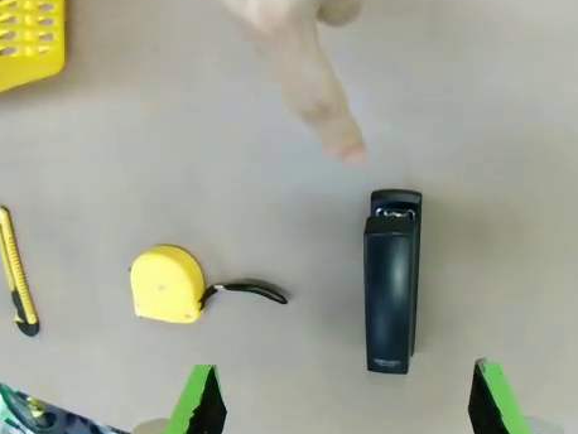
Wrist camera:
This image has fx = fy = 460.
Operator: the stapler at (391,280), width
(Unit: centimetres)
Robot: roughly 3.0 centimetres
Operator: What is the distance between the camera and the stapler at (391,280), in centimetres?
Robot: roughly 25.4 centimetres
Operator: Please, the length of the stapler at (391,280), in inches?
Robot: roughly 4.7 inches
